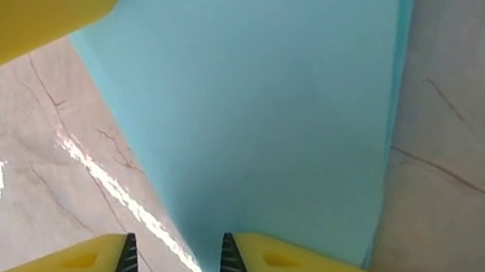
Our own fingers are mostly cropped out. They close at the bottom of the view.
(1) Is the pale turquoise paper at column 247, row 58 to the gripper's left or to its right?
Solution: Right.
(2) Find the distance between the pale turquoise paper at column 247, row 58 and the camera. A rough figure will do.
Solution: 3 in.
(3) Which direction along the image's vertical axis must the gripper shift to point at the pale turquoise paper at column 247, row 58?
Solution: Up.
